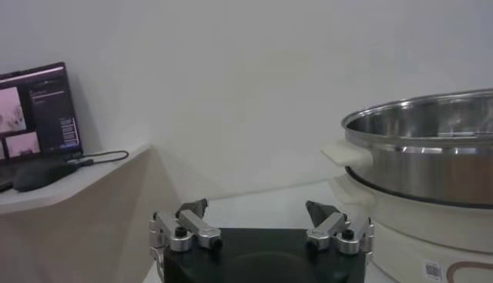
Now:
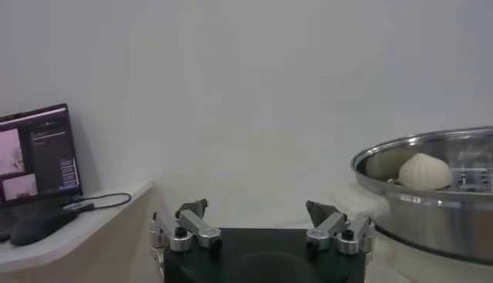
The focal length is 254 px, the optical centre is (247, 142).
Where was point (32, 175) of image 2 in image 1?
[34, 133]
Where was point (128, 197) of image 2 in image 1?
[125, 154]
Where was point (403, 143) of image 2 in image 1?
[395, 106]
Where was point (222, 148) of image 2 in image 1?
[219, 112]
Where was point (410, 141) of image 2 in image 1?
[403, 105]
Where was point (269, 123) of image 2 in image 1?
[266, 87]
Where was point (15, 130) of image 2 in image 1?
[15, 88]
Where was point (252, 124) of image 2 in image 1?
[249, 89]
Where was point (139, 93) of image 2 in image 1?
[137, 54]
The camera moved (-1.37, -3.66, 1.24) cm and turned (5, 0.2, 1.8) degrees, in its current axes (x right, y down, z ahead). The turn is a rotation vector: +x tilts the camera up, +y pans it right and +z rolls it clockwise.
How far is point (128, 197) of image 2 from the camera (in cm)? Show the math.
In image 1: (125, 154)
Lens distortion: small
Corrected for the turn = (125, 154) rotated by (-5, -0.2, -1.8) degrees = (124, 180)
Shift in y = 180 - 197 = -17 px
Pixels from centre = 180 - 142 = 38 px
Depth = (focal length × move down - pixels from centre × move ahead) / shift = (254 × (-3.66) - 38 × 1.24) / (-17) = (-929.64 - 47.12) / (-17) = -976.76 / (-17) = 57.5 cm
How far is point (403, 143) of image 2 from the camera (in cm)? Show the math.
In image 1: (395, 106)
Lens distortion: small
Corrected for the turn = (395, 106) rotated by (-5, -0.2, -1.8) degrees = (392, 124)
Shift in y = 124 - 143 = -19 px
Pixels from centre = 124 - 142 = -18 px
Depth = (focal length × move down - pixels from centre × move ahead) / shift = (254 × (-3.66) - (-18) × 1.24) / (-19) = (-929.64 - (-22.32)) / (-19) = -907.32 / (-19) = 47.8 cm
